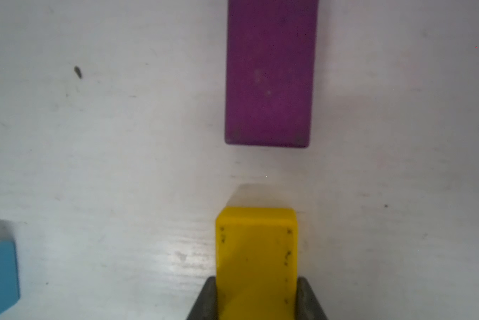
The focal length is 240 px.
Aiming the tool tip at the flat purple rectangular block seen at (269, 46) without moving forward requires 0 cm to the right and 8 cm up.
The end effector points straight at the small flat yellow rectangular block seen at (257, 246) after shifting 0 cm to the right and 3 cm up.
The axial distance from the jaws to the flat purple rectangular block seen at (269, 46) is 2 cm.
